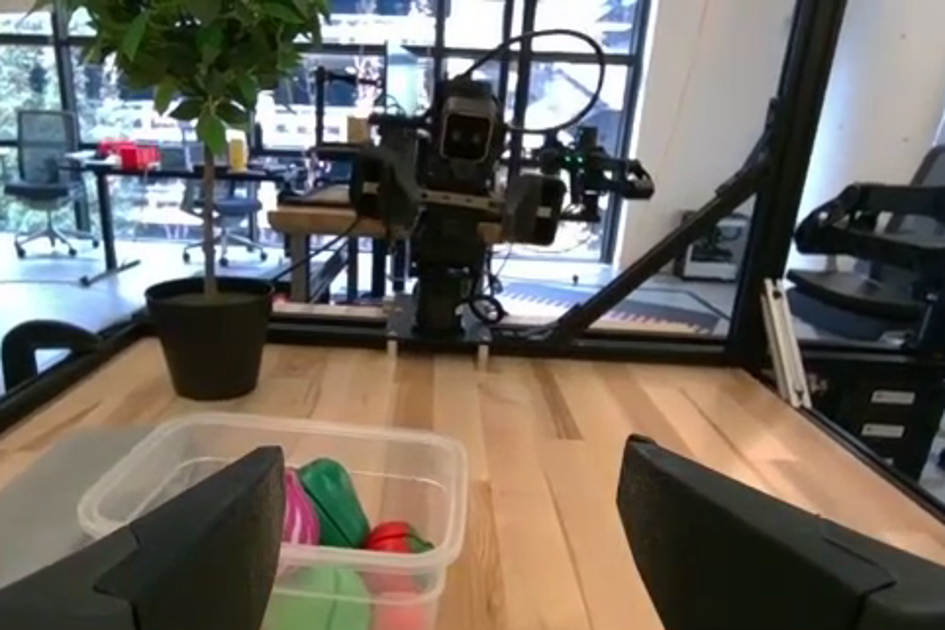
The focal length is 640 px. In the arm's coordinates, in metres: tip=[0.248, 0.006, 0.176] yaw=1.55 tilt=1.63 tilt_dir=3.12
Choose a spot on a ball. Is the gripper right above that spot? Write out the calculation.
Ball: at (314, 621)
Where the gripper would land: below the picture
Offset right in the picture ≈ -0.036 m
Offset up in the picture ≈ 0.133 m
Picture right, in the arm's axes = (cos(yaw), sin(yaw)) = (cos(1.55), sin(1.55)) = (0.021, 1.000)
Picture up, in the arm's axes = (-sin(yaw), cos(yaw)) = (-1.000, 0.021)
Move = offset right · picture right + offset up · picture up = -0.036 · (0.021, 1.000) + 0.133 · (-1.000, 0.021) = (-0.134, -0.033) m
Target = tip + move = (0.248, 0.006) + (-0.134, -0.033) = (0.114, -0.027) m
Distance to move = √((-0.134)² + (-0.033)²) = 0.138 m
Lined up (within 0.02 m)? 0.138 ≥ 0.02, so no
